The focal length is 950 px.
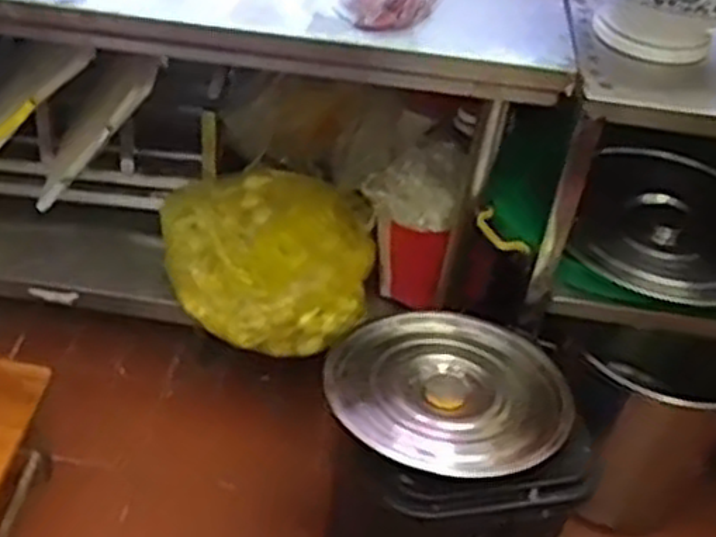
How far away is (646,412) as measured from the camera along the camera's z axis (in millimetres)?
1800

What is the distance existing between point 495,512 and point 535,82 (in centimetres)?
54.0

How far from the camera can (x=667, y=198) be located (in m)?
1.47

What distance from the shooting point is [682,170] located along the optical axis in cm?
148.6

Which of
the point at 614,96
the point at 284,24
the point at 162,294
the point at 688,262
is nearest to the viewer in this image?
the point at 614,96

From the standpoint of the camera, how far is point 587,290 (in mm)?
1356

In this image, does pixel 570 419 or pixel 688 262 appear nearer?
pixel 570 419

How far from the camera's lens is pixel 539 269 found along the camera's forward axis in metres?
1.34

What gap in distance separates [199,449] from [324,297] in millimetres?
335

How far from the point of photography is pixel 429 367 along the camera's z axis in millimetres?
1298

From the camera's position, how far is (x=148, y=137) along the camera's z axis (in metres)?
1.70

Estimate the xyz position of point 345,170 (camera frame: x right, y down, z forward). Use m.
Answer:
(-0.024, -0.178, 1.727)

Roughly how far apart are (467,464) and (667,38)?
59.5 cm

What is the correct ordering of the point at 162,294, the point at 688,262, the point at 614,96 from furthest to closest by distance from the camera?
the point at 162,294 > the point at 688,262 > the point at 614,96

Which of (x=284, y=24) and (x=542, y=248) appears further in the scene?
(x=284, y=24)

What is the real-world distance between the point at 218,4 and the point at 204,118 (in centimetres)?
19.5

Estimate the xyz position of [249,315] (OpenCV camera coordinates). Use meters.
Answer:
(-0.175, 0.075, 1.529)

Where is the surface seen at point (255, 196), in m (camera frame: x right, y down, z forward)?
(-0.182, -0.128, 1.671)

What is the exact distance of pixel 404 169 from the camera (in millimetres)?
1506

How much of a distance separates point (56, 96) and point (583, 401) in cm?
110.6

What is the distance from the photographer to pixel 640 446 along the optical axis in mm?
1850

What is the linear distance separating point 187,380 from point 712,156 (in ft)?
3.10

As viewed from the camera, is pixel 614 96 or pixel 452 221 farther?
pixel 452 221
